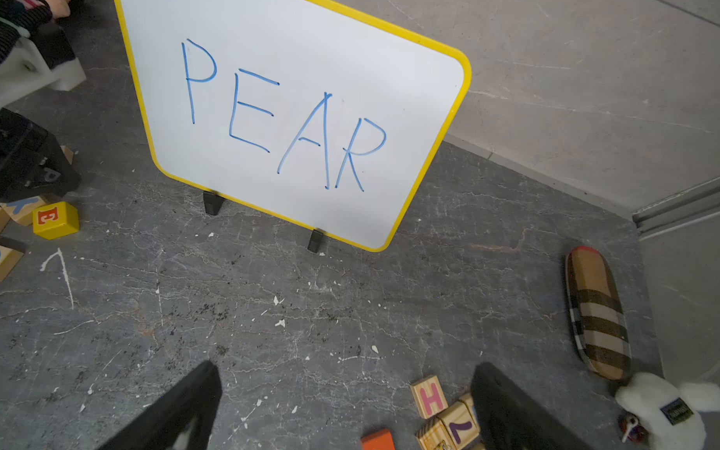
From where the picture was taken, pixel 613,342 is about 13.1 inches away.
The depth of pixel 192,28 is 8.5 inches.
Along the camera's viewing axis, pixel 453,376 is 12.3 inches out.
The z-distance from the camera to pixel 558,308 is 14.9 inches.
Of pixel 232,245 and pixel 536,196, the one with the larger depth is pixel 536,196.
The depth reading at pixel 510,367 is 13.1 inches.
